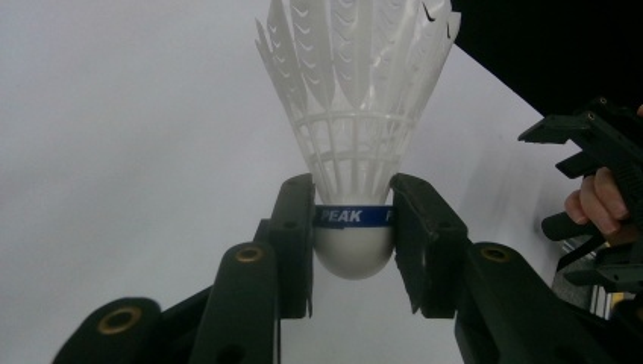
How much distance separates the camera from the shuttlecock located at 354,152?
[A] 7 inches
[B] 4 inches
Answer:
B
how about the surface at 443,97, is it farther than 7 inches from the camera
[A] Yes
[B] No
Answer:
A
In this picture, how far from the camera is the surface at 315,90? [inches]
Answer:
4 inches.
camera to the surface at 100,78 distance pls
[A] 19 inches
[B] 10 inches
Answer:
B
Quick one: depth of the surface at 202,303? [inches]
Answer:
3 inches.
What's the length of the vector from the shuttlecock located at 354,152 to the surface at 202,303? [inches]
Answer:
2 inches.
Estimate the camera's range to the surface at 490,220.
[A] 12 inches
[B] 6 inches
Answer:
A
Camera-to-surface at 135,43 range?
[A] 2 inches
[B] 6 inches
[C] 3 inches
[D] 11 inches
Answer:
D
